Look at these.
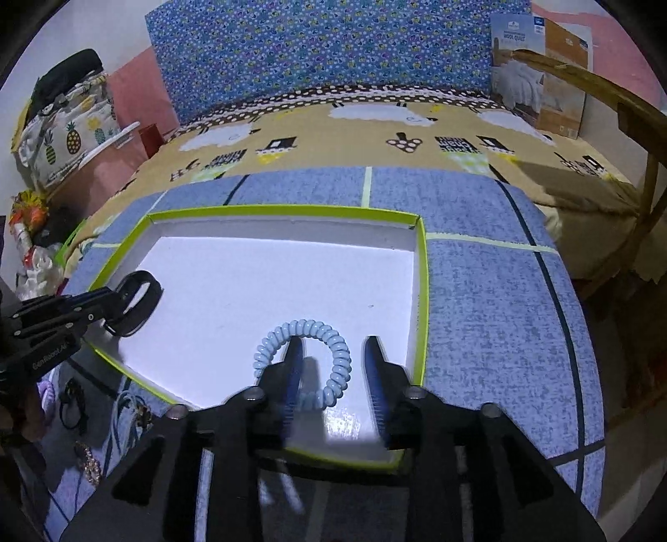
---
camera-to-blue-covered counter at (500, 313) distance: 0.14 metres
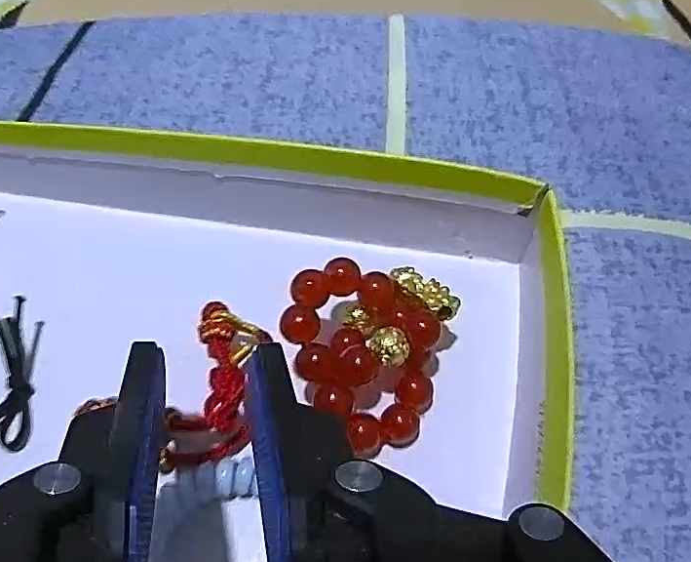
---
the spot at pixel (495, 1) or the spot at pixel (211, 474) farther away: the spot at pixel (495, 1)
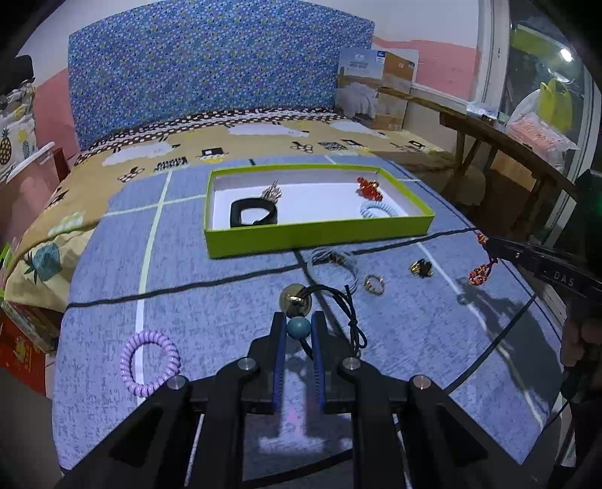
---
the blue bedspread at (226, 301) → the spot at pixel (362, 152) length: 0.76 metres
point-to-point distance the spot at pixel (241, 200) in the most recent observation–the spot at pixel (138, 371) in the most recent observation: 0.22 metres
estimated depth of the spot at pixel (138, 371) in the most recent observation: 0.13 metres
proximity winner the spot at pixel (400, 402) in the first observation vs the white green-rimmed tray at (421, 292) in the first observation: the spot at pixel (400, 402) in the first observation
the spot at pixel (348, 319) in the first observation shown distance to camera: 0.16 metres
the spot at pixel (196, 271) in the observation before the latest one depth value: 0.18 metres
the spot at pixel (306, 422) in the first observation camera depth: 0.12 metres
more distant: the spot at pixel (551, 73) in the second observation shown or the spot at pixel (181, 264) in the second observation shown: the spot at pixel (551, 73) in the second observation shown
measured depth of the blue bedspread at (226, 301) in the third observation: 0.18 metres
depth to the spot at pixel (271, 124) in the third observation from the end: 0.70 metres
